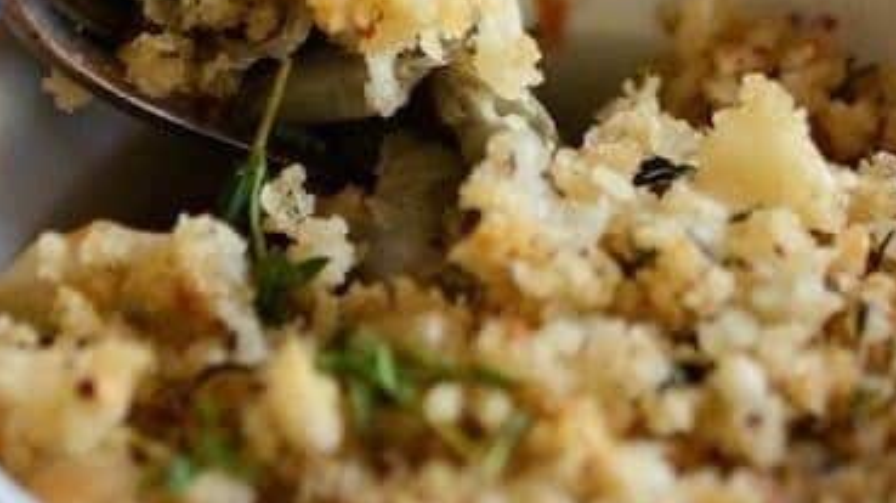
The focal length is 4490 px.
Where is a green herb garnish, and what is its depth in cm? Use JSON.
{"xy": [404, 382], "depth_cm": 33.7}
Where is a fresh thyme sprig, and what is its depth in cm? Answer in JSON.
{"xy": [251, 222], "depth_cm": 35.7}
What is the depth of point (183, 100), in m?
0.368
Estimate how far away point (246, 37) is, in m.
0.367
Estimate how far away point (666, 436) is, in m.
0.337
